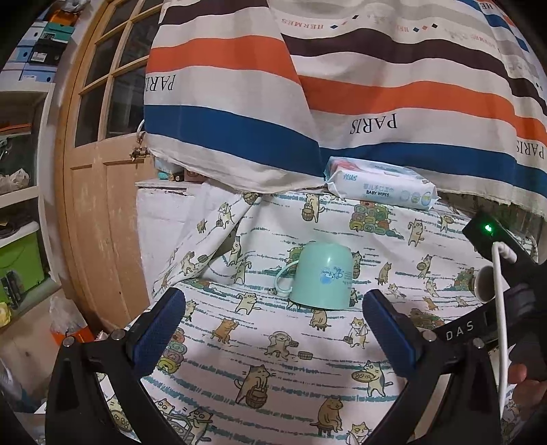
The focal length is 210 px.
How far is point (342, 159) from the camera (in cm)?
36.2
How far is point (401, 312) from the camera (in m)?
0.264
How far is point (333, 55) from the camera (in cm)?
26.5
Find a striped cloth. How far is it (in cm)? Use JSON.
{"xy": [255, 91], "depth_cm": 26.2}
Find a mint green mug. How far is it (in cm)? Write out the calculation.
Location: (323, 275)
Opposite edges: (310, 306), (318, 241)
Size in the image = √((318 - 310)² + (306 - 241)²) = 65 px
Physical size ≈ 9.0 cm
Depth = focal length · physical size / size in the image = 210 · 9.0 / 65 = 29.1 cm
